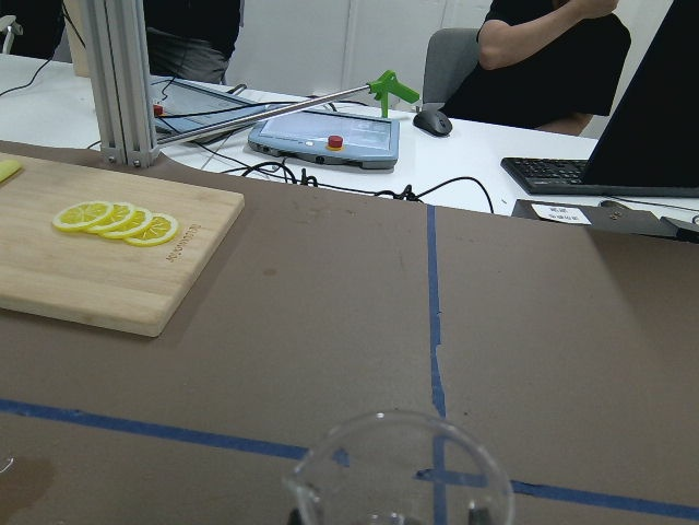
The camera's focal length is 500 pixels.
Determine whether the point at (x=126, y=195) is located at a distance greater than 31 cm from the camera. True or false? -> true
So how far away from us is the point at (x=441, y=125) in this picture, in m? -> approximately 1.191 m
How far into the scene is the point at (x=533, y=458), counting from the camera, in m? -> approximately 0.373 m
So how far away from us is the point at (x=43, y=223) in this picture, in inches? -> approximately 20.1 in
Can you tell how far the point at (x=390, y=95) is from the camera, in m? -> approximately 1.241 m
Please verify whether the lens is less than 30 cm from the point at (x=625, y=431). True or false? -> false
